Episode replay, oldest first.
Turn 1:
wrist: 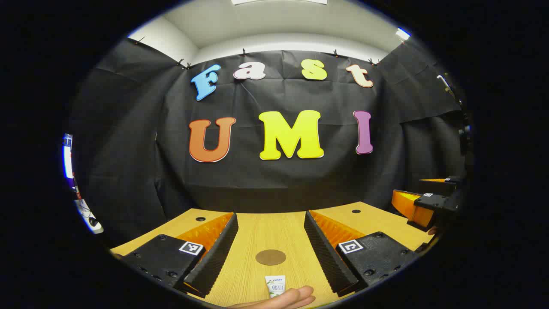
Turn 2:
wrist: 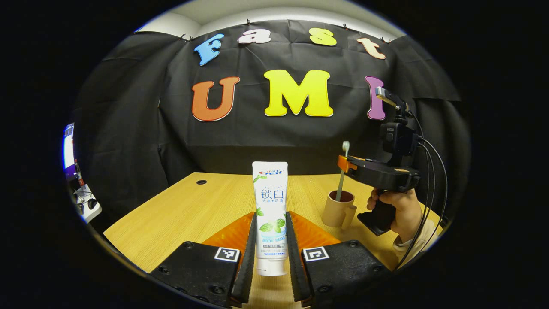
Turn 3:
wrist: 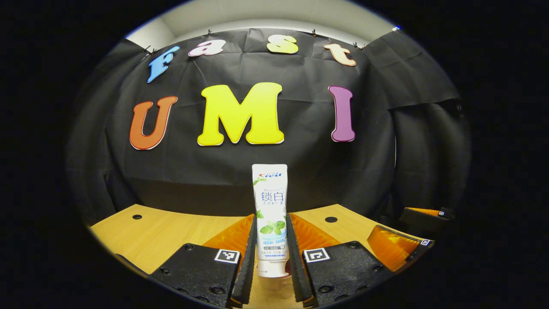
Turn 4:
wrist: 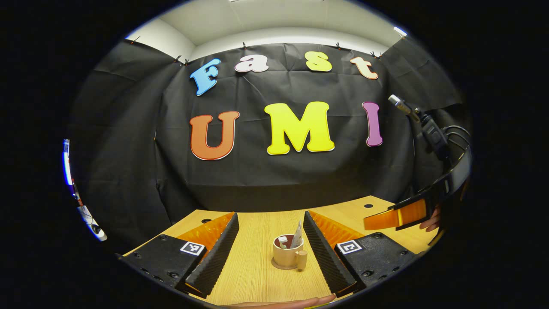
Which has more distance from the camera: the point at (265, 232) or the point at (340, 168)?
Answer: point at (340, 168)
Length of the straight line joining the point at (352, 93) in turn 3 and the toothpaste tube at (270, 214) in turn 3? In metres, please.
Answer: 0.742
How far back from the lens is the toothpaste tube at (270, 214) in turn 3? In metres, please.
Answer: 0.115
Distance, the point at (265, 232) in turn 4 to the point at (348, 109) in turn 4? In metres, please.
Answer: 0.785
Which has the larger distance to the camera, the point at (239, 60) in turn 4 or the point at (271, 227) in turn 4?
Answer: point at (239, 60) in turn 4
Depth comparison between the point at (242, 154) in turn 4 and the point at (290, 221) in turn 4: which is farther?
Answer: point at (242, 154) in turn 4
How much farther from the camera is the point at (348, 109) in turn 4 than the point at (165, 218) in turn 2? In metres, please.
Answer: 0.350
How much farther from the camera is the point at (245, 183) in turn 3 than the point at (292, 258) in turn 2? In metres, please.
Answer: 0.433
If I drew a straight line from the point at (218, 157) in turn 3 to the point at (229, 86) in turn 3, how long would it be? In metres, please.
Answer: 0.331
